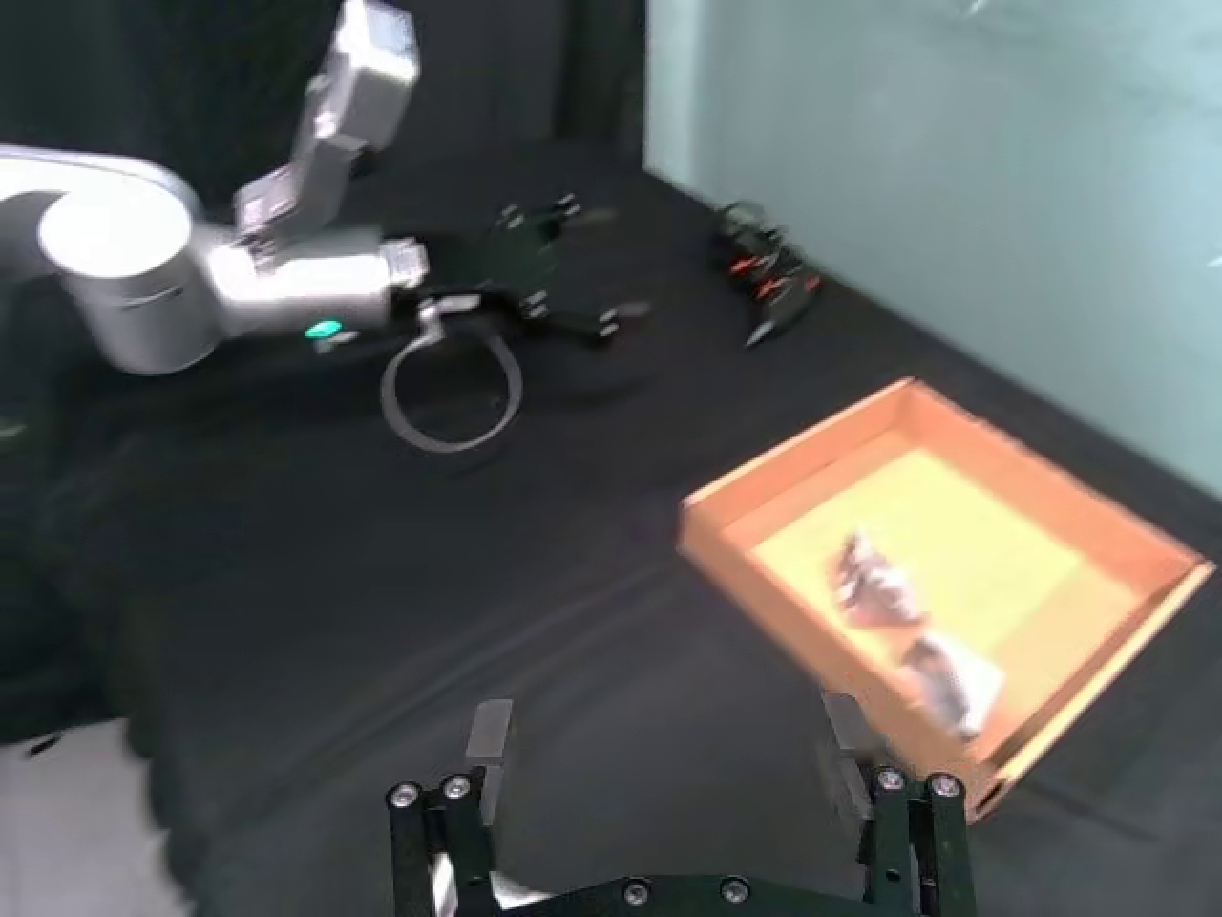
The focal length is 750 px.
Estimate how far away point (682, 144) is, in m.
1.182
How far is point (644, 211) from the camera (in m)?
0.762
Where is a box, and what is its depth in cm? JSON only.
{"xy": [1028, 568], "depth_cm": 43.8}
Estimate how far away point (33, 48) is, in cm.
65.2
